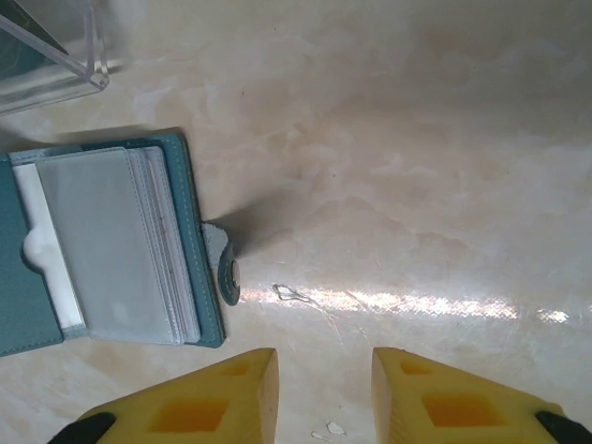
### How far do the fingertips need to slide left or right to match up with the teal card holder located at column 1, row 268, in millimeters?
Left by 163 mm

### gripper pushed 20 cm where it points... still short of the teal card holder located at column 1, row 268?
No

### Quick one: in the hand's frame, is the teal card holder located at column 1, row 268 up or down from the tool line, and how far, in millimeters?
Down by 47 mm

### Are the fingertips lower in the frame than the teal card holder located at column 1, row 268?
Yes

